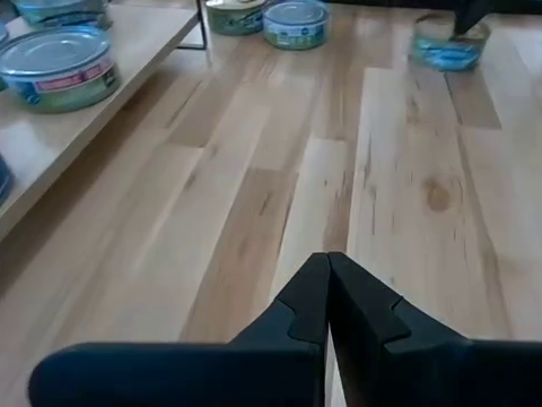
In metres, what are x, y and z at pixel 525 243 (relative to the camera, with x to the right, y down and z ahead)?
(0.174, 0.027, 0.236)

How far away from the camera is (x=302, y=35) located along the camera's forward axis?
17.30 inches

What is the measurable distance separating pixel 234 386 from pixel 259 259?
0.21 m

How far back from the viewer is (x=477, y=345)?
0.03m

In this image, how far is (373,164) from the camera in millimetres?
300

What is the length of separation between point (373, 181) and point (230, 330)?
15.8 cm

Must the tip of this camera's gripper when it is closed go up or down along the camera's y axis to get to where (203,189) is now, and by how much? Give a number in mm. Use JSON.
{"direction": "up", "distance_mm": 31}

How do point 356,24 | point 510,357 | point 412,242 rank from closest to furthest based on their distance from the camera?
point 510,357 → point 412,242 → point 356,24

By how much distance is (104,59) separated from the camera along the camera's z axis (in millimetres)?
296

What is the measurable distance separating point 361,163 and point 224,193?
0.12m

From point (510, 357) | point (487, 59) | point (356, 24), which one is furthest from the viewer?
point (356, 24)

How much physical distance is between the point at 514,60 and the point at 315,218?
34.9 centimetres

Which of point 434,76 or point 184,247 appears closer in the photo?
point 184,247

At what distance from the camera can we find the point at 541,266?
22.3cm

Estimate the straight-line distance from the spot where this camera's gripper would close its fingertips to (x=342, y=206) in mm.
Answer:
166

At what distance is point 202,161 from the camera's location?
31.4 centimetres

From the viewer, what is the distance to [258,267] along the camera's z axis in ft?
0.78

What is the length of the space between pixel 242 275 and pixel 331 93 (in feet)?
0.76

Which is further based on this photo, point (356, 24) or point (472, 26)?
point (356, 24)

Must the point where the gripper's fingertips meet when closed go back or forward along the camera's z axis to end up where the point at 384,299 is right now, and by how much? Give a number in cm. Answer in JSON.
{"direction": "back", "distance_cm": 3.6}

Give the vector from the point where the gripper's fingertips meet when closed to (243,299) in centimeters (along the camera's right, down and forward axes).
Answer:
(-3.4, 3.8, 11.4)

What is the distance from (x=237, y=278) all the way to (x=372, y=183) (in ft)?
0.42

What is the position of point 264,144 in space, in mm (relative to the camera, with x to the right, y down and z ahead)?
(-5, -52, 326)

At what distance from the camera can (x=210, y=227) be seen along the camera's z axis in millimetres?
263

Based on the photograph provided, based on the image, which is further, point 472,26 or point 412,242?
point 472,26

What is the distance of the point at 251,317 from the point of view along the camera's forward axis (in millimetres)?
214

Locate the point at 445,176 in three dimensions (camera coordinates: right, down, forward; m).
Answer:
(0.140, -0.021, 0.285)
